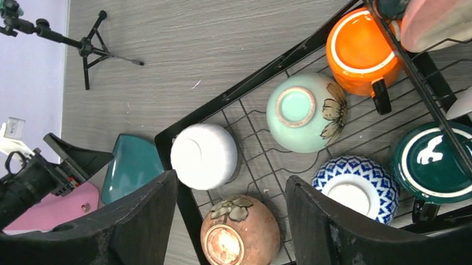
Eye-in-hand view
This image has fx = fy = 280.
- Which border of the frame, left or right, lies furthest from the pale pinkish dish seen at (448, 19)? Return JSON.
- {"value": "left"}
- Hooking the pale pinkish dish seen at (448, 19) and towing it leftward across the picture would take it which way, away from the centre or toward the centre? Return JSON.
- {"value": "toward the centre"}
